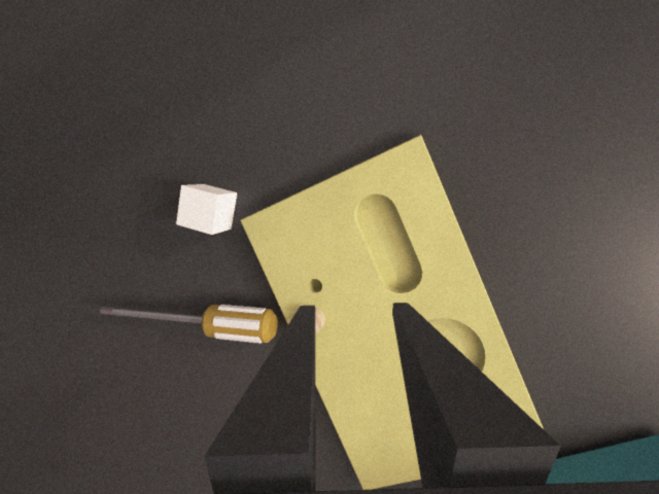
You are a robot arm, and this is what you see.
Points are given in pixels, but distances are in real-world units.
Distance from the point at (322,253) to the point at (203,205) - 7 cm
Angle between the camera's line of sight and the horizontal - 72 deg
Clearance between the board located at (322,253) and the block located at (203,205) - 1 cm
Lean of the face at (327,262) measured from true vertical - 90 deg
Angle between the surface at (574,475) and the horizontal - 61 deg
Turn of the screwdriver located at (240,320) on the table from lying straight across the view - 0 deg
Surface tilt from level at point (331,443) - 0 deg
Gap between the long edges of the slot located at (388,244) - 2 cm
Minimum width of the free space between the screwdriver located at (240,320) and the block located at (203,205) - 5 cm
